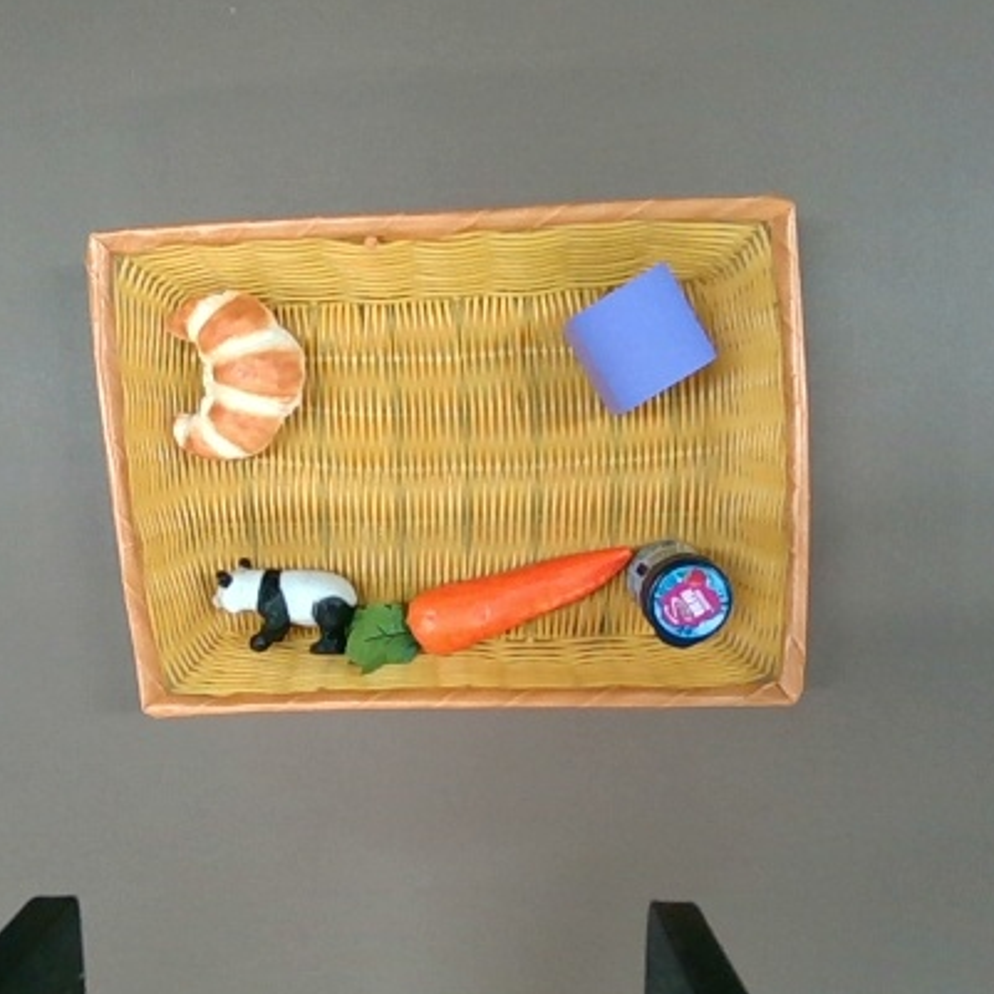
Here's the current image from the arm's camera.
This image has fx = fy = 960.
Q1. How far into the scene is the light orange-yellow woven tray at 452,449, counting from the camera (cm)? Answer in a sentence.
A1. Looking through the camera, the light orange-yellow woven tray at 452,449 is about 60.6 cm away.

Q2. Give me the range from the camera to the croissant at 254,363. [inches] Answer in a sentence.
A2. The camera sees the croissant at 254,363 at a depth of 22.0 in.

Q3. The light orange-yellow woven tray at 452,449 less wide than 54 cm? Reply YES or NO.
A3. YES.

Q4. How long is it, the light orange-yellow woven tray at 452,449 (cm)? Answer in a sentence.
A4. A ruler laid along the light orange-yellow woven tray at 452,449 would read about 39.8 cm.

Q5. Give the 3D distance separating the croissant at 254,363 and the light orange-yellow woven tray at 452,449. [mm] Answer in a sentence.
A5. Taking depth into account, the croissant at 254,363 and the light orange-yellow woven tray at 452,449 are 133 mm apart.

